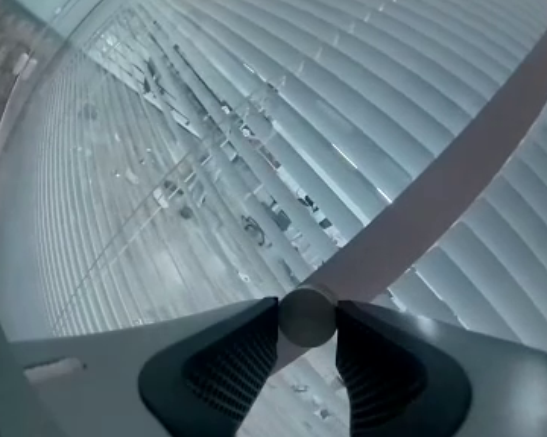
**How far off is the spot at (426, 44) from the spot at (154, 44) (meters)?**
0.408m.

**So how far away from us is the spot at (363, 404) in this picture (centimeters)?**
7.8cm.

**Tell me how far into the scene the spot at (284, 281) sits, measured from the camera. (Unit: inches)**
6.5in.

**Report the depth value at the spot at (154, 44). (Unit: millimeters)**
315mm.

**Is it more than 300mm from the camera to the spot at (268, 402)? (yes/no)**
No.

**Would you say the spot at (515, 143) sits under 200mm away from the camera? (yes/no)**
Yes.

